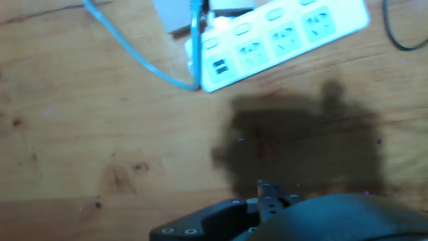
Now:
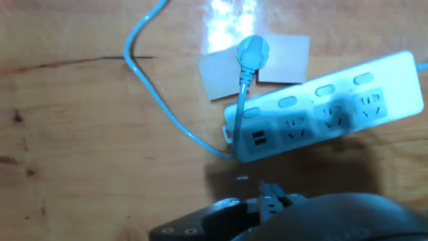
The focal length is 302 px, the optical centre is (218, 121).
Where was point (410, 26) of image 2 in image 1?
out of view
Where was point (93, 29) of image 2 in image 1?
out of view
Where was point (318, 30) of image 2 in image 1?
out of view
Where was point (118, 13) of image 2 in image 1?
out of view
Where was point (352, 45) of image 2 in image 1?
out of view
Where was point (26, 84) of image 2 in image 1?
out of view
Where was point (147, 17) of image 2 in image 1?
out of view
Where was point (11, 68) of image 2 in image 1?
out of view
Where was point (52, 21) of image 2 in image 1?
out of view
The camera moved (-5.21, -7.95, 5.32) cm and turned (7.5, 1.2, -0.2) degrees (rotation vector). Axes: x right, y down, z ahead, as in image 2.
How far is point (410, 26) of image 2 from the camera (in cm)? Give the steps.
Same point in image 1: out of view, so can't triangulate
Depth ≈ 33.9 cm
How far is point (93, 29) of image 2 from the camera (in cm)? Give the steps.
Same point in image 1: out of view, so can't triangulate
Depth ≈ 34.4 cm
